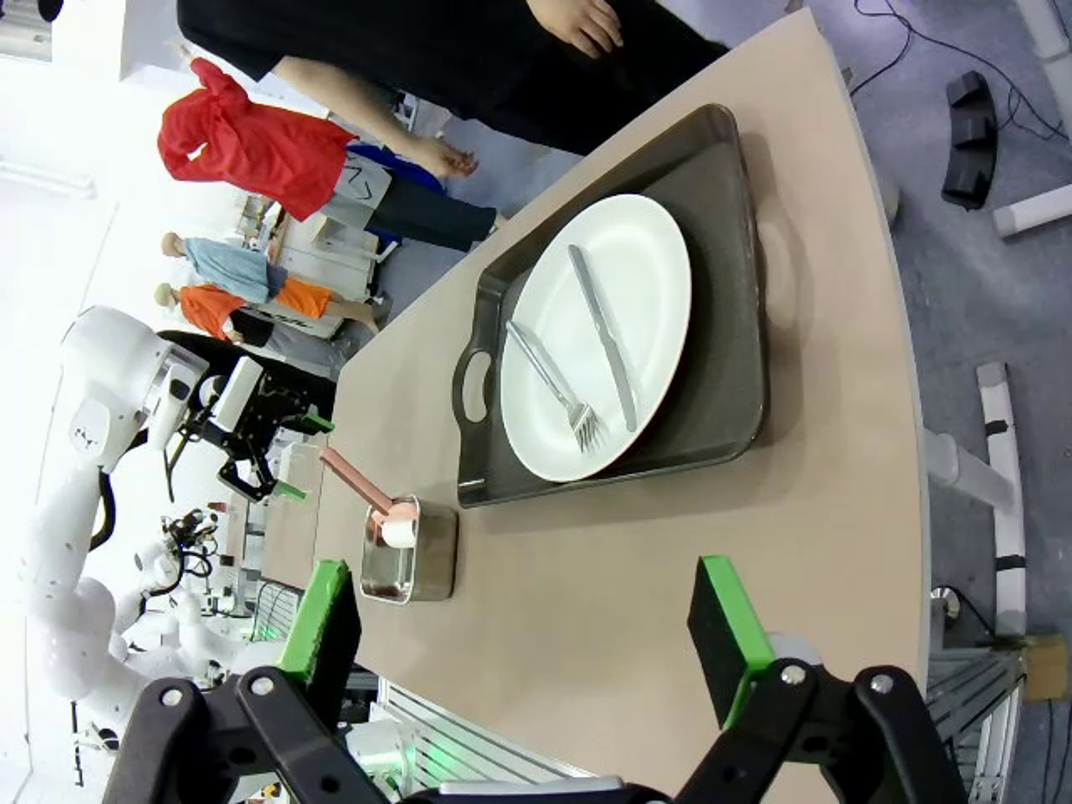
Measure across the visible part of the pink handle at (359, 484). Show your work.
Actual size ≈ 10.9 cm
Edges: (321, 450), (389, 510)
Apparent size = sqrt((389 - 321)^2 + (510 - 450)^2) = 91 px
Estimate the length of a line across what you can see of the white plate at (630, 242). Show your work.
Actual size ≈ 25.5 cm
Edges: (540, 476), (651, 200)
Apparent size = sqrt((651 - 540)^2 + (476 - 200)^2) = 297 px
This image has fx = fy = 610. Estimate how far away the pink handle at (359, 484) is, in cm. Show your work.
Distance = focal length * actual size / apparent size = 610 * 10.9 / 91 = 73.1 cm
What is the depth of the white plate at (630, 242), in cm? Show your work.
Distance = focal length * actual size / apparent size = 610 * 25.5 / 297 = 52.4 cm
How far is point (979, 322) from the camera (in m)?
1.002
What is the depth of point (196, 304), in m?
4.437
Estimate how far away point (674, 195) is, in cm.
48.5
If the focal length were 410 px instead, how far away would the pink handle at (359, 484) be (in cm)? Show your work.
Distance = focal length * actual size / apparent size = 410 * 10.9 / 91 = 49.1 cm
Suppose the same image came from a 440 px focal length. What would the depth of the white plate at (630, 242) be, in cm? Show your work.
Distance = focal length * actual size / apparent size = 440 * 25.5 / 297 = 37.8 cm
